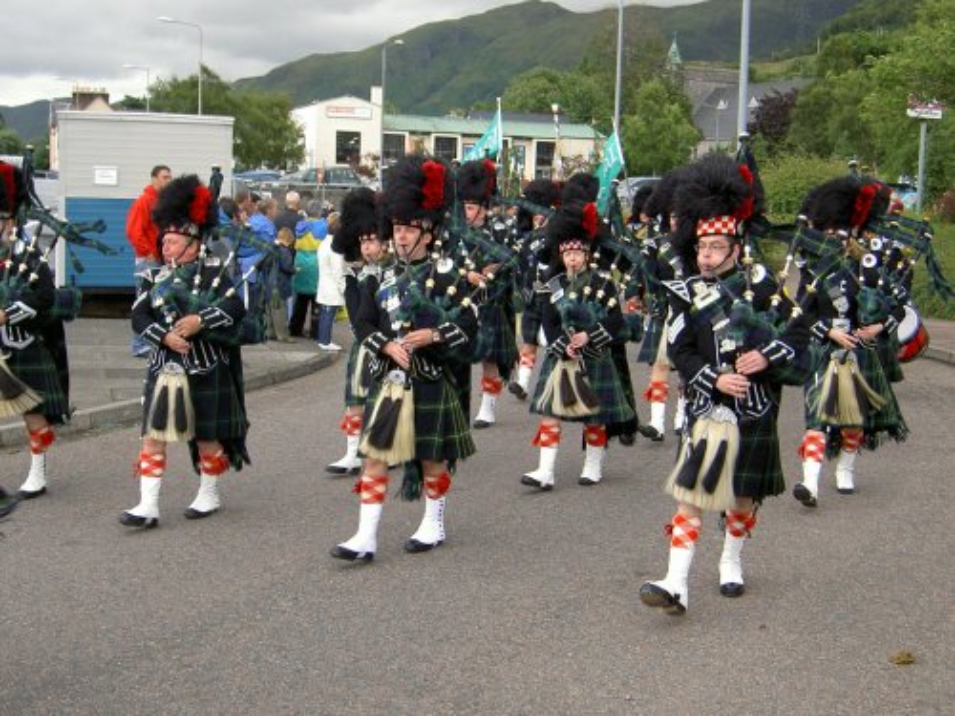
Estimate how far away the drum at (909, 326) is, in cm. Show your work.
Opposite edges: (914, 305), (902, 344)
Actual span ≈ 29.4 cm
Apparent span = √((914 - 902)² + (344 - 305)²) = 41 px
Focal length ≈ 1360 px
Depth = focal length · actual span / apparent span = 1360 · 29.4 / 41 = 975.2 cm
